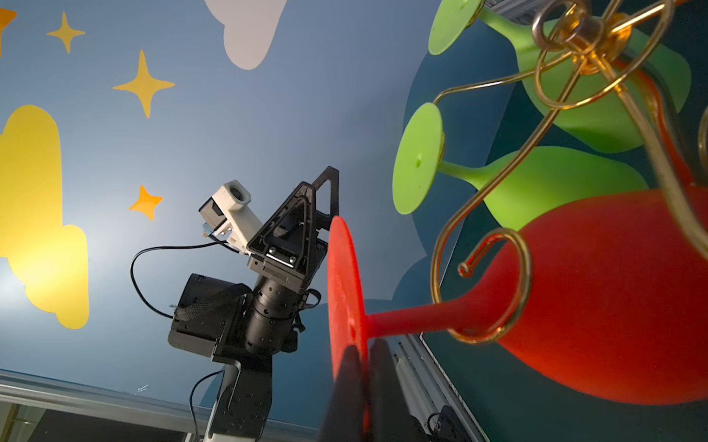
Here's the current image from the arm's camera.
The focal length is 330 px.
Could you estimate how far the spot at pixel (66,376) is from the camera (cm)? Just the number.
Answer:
69.7
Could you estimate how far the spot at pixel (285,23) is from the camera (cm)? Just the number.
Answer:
61.2
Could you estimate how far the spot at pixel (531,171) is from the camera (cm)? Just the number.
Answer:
23.6
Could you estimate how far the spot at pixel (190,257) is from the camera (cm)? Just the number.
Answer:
69.1
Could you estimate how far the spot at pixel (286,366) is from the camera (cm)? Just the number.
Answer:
79.5
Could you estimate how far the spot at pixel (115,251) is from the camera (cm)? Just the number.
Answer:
65.6
